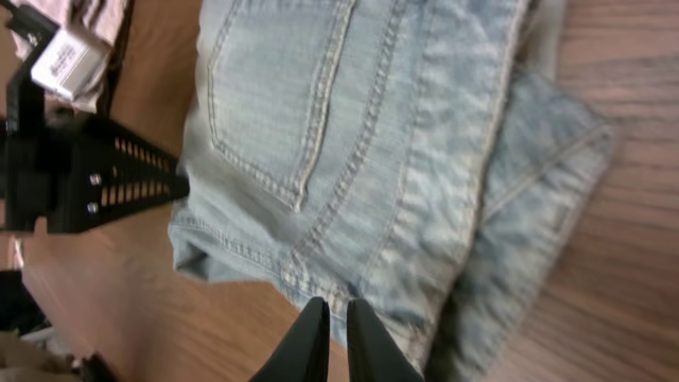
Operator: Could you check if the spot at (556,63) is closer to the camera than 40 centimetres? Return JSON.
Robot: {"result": true}
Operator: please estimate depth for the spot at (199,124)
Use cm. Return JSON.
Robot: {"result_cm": 28.7}
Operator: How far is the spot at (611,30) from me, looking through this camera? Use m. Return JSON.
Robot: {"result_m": 0.155}
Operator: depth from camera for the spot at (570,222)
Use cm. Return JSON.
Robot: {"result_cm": 16.8}
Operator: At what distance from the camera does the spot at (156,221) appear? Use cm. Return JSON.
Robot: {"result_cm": 40.1}
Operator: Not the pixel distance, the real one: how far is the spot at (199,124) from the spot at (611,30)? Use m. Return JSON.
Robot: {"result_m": 0.274}
